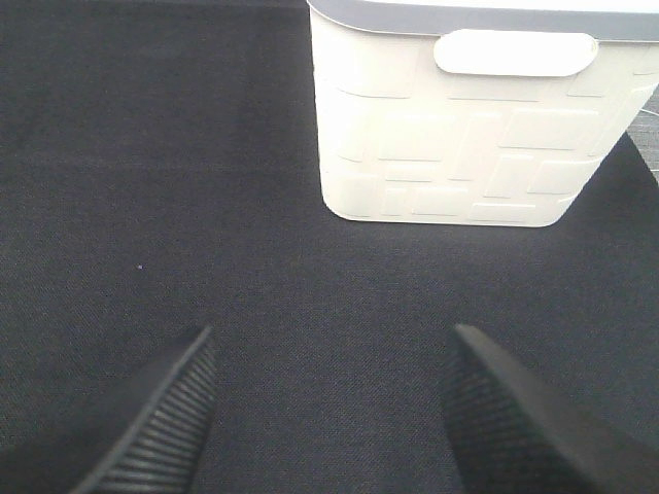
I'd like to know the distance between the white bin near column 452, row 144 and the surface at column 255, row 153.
approx 8.2 inches

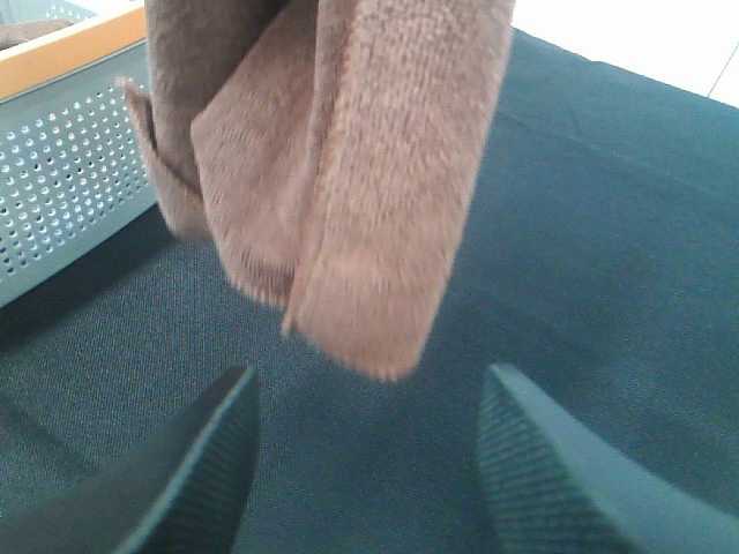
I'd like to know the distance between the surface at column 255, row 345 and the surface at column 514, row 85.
approx 24.0 inches

